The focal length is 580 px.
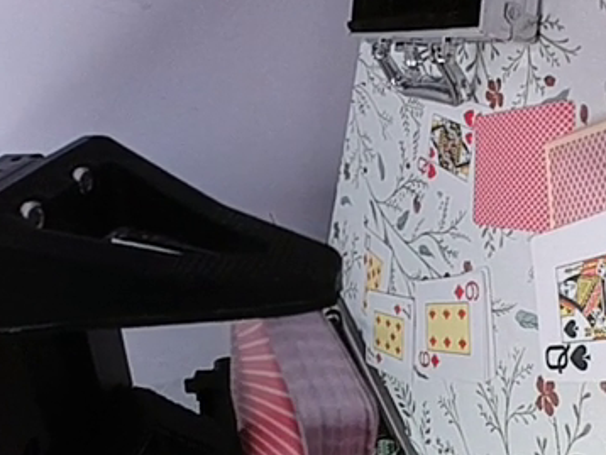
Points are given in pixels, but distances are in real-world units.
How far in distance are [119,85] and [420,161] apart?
12.51 inches

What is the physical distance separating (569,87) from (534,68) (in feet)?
0.102

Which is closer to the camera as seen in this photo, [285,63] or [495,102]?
[495,102]

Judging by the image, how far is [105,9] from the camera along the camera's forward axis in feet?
1.660

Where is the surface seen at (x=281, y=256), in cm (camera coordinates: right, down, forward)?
(-0.4, 0.6, 11.5)

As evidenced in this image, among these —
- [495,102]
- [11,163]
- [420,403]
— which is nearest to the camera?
[11,163]

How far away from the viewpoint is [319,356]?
9.5 centimetres

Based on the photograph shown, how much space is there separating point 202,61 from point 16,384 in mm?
479

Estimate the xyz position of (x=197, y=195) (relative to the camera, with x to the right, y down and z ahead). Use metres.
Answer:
(-0.025, -0.008, 0.133)

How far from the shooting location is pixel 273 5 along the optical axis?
54.3 centimetres

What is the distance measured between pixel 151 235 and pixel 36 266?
4.1 centimetres

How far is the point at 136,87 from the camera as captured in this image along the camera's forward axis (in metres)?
0.552

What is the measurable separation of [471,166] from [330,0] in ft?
0.992

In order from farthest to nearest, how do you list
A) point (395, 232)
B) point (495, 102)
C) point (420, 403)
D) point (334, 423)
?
1. point (395, 232)
2. point (420, 403)
3. point (495, 102)
4. point (334, 423)

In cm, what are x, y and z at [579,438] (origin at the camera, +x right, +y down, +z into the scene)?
(12.5, 9.2, 22.6)

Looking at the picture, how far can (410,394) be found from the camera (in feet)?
1.316

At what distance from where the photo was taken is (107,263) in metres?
0.101

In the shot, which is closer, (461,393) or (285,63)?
(461,393)

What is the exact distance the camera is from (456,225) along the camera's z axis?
13.69 inches

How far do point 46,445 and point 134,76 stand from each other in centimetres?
46.9

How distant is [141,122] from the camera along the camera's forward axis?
0.570m

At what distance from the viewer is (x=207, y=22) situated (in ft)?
1.761
